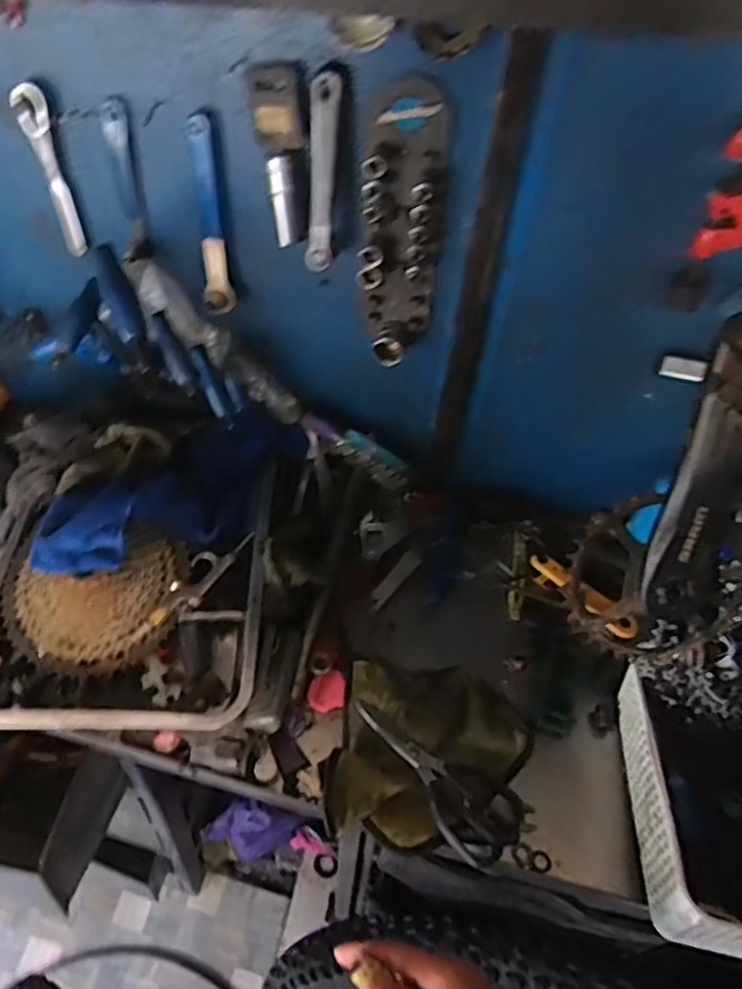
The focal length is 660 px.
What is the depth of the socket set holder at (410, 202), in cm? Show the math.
Opposite edges: (411, 77), (392, 366)
Physical size ≈ 26.8 cm
Size in pixels = sqrt((411 - 392)^2 + (366 - 77)^2) = 290 px
Depth = focal length * physical size / size in pixels = 660 * 26.8 / 290 = 61.0 cm
